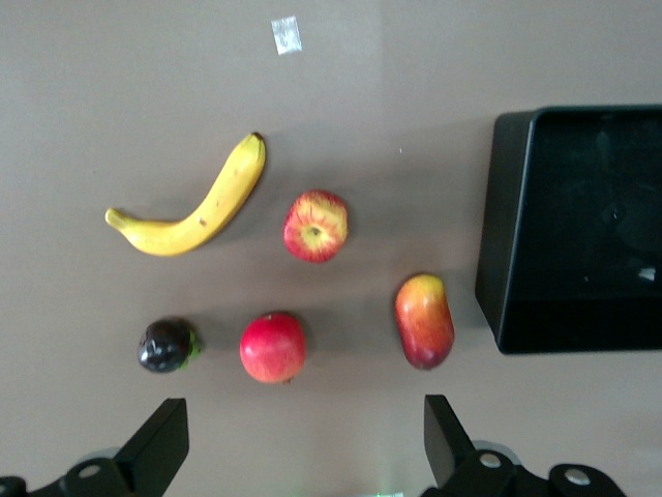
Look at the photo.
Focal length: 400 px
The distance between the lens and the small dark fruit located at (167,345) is 466 millimeters.
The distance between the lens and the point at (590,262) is 480 millimeters.
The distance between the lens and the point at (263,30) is 383 millimeters.
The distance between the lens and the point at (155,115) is 411 millimeters.
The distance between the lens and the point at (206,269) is 477 millimeters.
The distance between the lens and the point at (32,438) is 574 millimeters.
